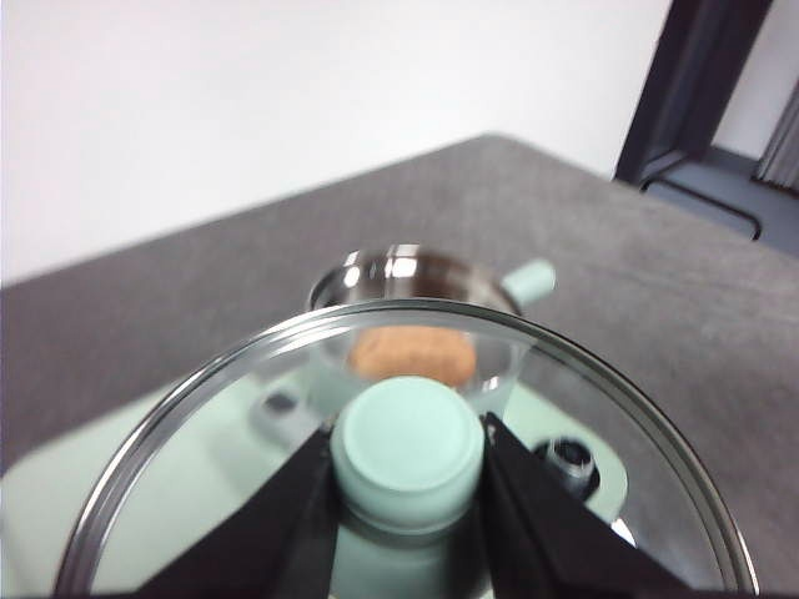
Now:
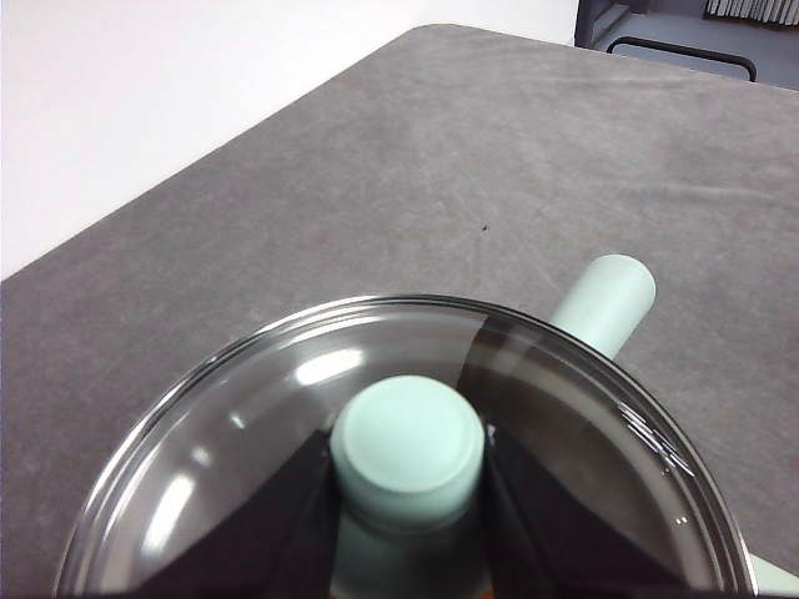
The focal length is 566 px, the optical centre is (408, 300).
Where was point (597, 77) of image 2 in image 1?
[599, 194]
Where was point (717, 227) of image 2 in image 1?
[638, 296]
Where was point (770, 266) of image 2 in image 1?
[662, 323]
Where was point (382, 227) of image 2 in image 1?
[430, 247]
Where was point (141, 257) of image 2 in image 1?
[282, 229]
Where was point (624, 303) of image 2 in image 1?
[538, 282]
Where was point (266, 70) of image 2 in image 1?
[380, 139]
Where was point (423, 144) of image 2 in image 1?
[469, 207]
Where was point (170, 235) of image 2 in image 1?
[300, 221]
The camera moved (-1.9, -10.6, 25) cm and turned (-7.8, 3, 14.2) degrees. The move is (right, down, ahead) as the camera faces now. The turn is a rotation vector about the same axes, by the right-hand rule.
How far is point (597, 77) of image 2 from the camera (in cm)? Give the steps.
Same point in image 1: (599, 194)
Lens distortion: small
Without the rotation = (599, 194) rotated by (7.8, -3, -14.2) degrees = (532, 73)
Disparity in x = 532 - 597 = -65 px
Pixels from centre = 532 - 408 = 124 px
Depth = (focal length × move right - pixels from centre × move ahead) / disparity = (566 × (-1.9) - 124 × 25) / (-65) = (-1075.4 - 3100) / (-65) = -4175.4 / (-65) = 64.2 cm
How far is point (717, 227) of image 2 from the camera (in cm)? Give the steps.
Same point in image 1: (638, 296)
Lens distortion: small
Without the rotation = (638, 296) rotated by (7.8, -3, -14.2) degrees = (591, 167)
Disparity in x = 591 - 717 = -126 px
Pixels from centre = 591 - 408 = 183 px
Depth = (focal length × move right - pixels from centre × move ahead) / disparity = (566 × (-1.9) - 183 × 25) / (-126) = (-1075.4 - 4575) / (-126) = -5650.4 / (-126) = 44.8 cm
